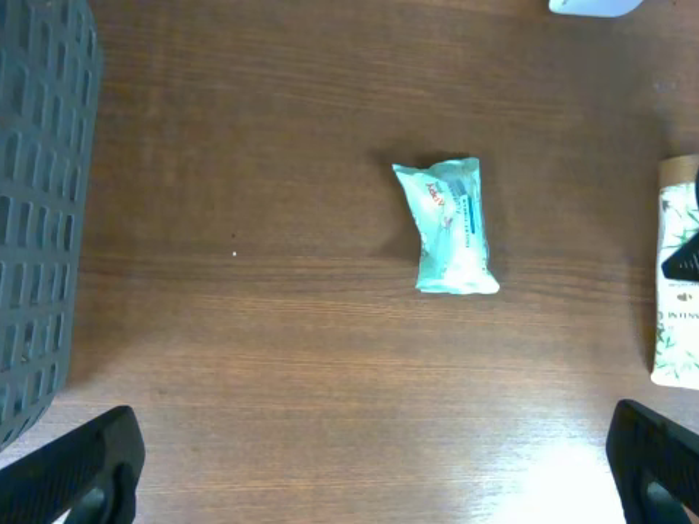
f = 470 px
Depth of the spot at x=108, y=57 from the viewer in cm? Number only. 42.3
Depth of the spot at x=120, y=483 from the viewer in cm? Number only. 9.0
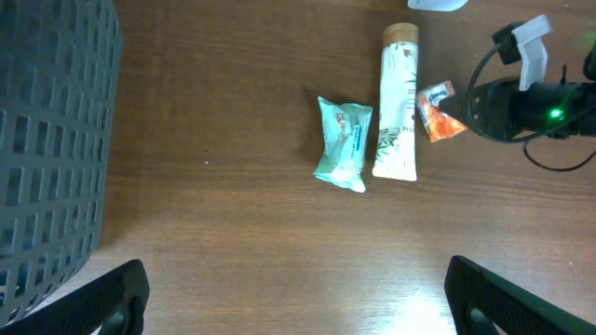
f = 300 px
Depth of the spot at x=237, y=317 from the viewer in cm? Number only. 41.2
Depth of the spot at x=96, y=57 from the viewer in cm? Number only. 32.1
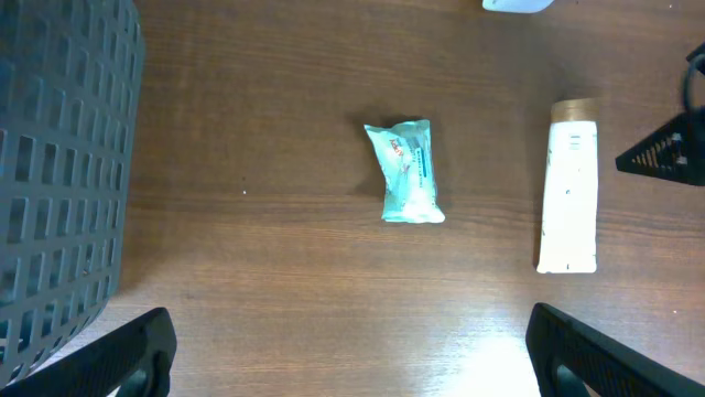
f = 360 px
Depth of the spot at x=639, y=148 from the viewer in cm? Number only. 35.8
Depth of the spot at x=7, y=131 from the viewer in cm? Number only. 19.7
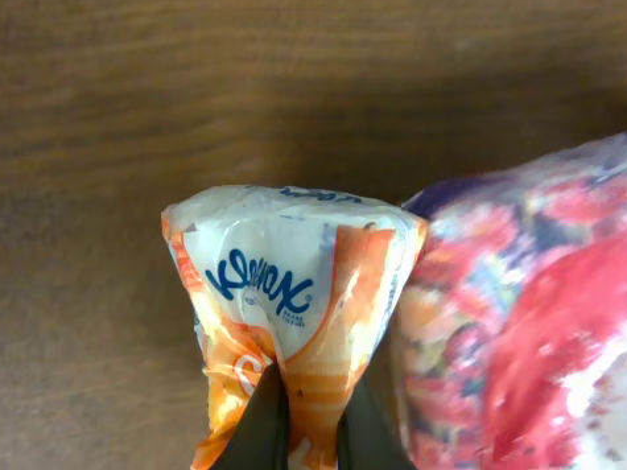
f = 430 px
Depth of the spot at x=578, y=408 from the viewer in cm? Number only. 8.8
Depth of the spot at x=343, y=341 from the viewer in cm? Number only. 7.3
